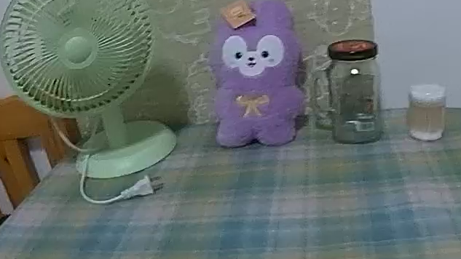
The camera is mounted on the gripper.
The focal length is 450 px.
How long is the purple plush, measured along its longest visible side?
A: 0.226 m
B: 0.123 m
A
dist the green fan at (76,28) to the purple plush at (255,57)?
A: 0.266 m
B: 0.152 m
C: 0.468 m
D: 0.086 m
A
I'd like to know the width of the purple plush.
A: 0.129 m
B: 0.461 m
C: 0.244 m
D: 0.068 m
A
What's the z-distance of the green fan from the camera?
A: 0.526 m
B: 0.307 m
A
